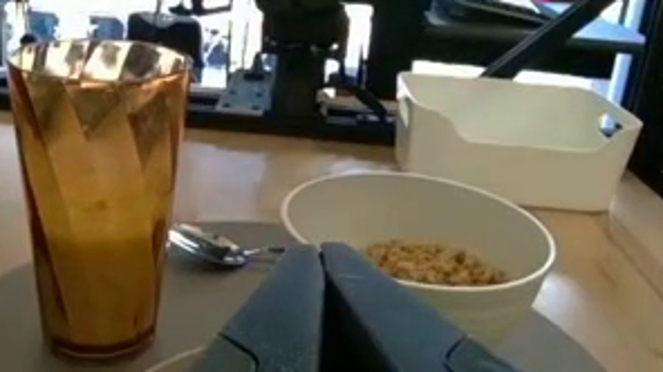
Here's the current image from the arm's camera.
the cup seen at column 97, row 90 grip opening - 2.8 inches
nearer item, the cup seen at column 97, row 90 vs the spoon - the cup
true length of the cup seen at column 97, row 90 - 6.7 inches
